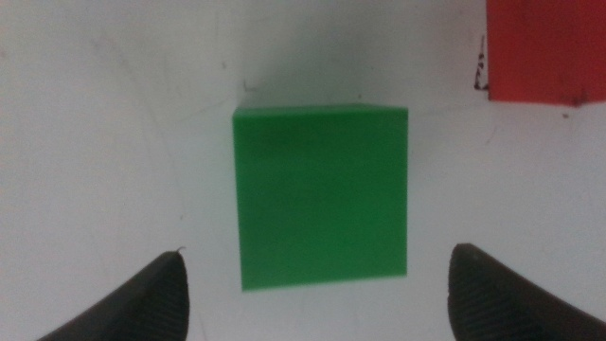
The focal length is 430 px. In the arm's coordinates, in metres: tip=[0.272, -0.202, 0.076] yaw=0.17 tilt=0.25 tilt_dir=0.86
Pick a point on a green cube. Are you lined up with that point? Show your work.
Green cube: pixel (322, 194)
Where the gripper would land: (305, 258)
Offset right in the picture ≈ 0.007 m
Offset up in the picture ≈ 0.020 m
Picture right, in the arm's axes = (cos(yaw), sin(yaw)) = (cos(0.17), sin(0.17)) = (0.986, 0.169)
Picture up, in the arm's axes = (-sin(yaw), cos(yaw)) = (-0.169, 0.986)
Move = offset right · picture right + offset up · picture up = 0.007 · (0.986, 0.169) + 0.020 · (-0.169, 0.986) = (0.004, 0.021) m
Target = tip + move = (0.272, -0.202) + (0.004, 0.021) = (0.276, -0.181) m
Distance to move = √(0.004² + 0.021²) = 0.021 m
Lined up (within 0.02 m)? 0.021 ≥ 0.02, so no
